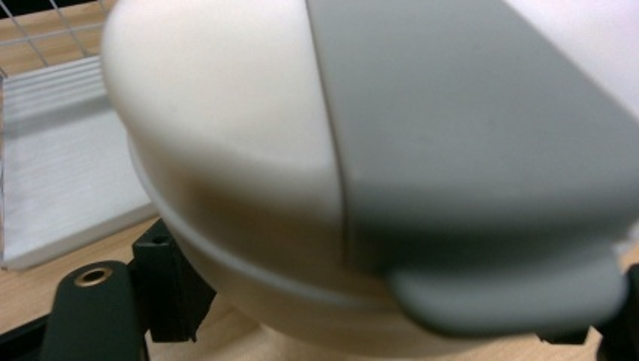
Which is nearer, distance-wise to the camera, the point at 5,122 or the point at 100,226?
the point at 100,226

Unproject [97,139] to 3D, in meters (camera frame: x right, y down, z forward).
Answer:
(-0.130, -0.024, 0.190)

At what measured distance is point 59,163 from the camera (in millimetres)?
179

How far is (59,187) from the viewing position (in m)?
0.17

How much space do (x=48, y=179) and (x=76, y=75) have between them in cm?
9.3

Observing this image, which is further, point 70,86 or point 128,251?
point 70,86

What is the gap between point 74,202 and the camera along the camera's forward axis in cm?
16.5

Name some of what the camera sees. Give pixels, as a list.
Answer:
- container (249, 136)

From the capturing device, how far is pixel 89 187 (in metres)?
0.17

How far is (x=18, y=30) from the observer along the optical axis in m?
0.29

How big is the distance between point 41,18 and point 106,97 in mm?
174

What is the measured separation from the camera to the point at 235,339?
143 mm

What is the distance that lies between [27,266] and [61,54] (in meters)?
0.20

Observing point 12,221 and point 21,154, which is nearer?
point 12,221

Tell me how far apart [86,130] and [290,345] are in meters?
0.17

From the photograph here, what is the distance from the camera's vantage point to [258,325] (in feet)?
0.48

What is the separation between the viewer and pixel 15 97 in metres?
0.21

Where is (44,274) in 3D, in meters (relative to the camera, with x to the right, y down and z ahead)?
(-0.134, 0.046, 0.158)
